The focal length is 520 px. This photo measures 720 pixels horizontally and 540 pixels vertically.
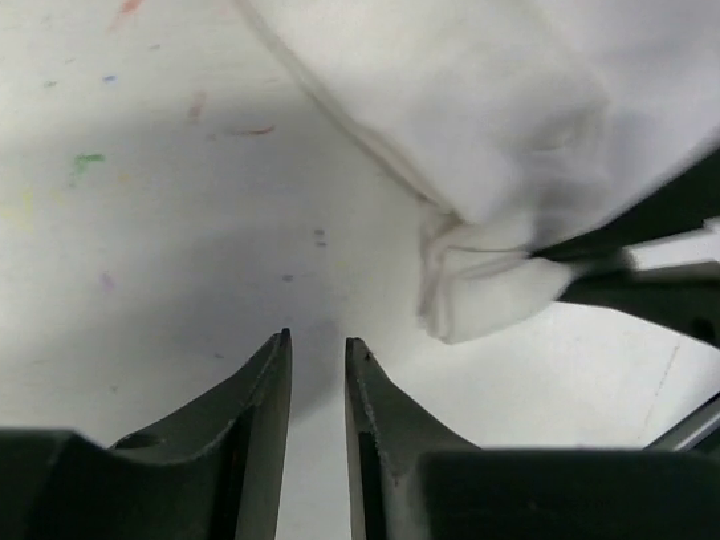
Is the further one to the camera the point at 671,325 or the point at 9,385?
the point at 671,325

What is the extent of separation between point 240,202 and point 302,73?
0.134ft

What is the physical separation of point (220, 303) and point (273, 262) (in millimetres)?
20

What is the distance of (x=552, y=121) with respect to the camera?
0.667 ft

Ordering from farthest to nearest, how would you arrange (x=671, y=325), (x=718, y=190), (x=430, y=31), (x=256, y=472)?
(x=430, y=31) → (x=671, y=325) → (x=718, y=190) → (x=256, y=472)

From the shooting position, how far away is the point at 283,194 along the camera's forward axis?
15.2cm

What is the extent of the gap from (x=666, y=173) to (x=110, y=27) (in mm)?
254

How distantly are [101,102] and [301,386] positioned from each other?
10.0cm

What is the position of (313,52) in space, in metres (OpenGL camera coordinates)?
(-0.013, 0.062, -0.149)

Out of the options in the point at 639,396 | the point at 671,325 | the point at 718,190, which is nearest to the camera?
the point at 718,190

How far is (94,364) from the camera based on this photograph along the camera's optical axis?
0.432 ft

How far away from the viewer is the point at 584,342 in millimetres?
255

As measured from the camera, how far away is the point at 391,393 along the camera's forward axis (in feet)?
0.33

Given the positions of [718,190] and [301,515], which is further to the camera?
[301,515]

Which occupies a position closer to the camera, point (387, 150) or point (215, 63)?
point (215, 63)

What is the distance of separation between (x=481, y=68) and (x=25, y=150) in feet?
0.47

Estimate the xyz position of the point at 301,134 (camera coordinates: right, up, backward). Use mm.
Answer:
(-17, 39, -152)

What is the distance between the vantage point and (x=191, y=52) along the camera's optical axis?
5.15 inches

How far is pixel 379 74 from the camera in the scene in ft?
0.53

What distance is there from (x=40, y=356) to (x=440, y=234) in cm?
13.0

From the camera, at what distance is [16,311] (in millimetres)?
119

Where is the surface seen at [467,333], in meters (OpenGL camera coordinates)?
(0.038, -0.023, -0.187)

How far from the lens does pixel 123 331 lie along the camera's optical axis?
13.4 centimetres
